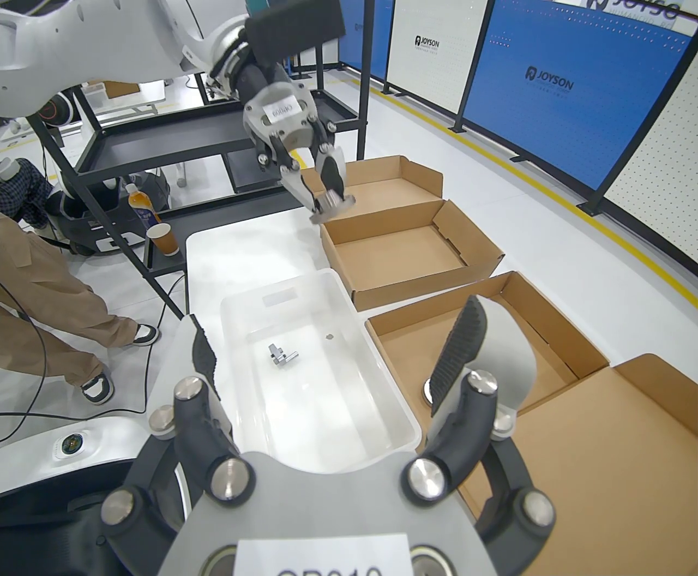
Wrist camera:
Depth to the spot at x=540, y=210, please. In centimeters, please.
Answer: 168.6 cm
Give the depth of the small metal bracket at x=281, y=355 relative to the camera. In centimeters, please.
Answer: 43.5 cm
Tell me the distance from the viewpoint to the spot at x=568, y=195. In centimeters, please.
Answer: 180.7 cm
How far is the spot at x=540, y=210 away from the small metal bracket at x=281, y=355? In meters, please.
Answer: 1.999 m
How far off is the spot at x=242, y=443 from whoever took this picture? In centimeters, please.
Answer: 34.8 cm
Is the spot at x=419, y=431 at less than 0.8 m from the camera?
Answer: yes
